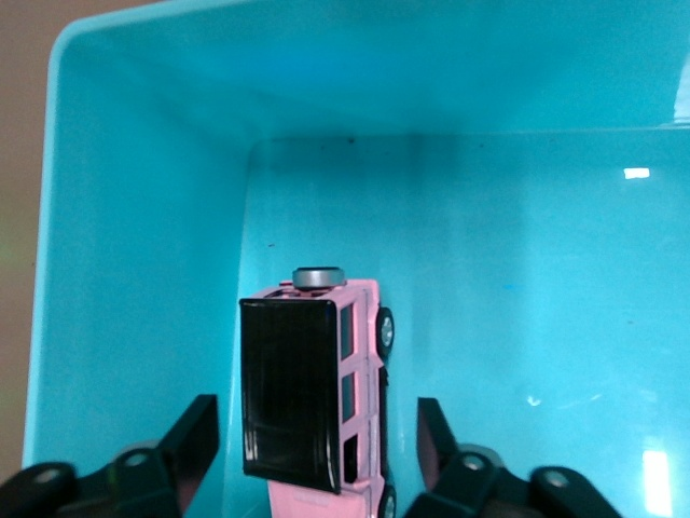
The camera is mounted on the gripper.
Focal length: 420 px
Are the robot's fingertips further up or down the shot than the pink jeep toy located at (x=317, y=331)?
down
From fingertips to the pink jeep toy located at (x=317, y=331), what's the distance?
~4.1 centimeters
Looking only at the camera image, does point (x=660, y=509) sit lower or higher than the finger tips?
lower
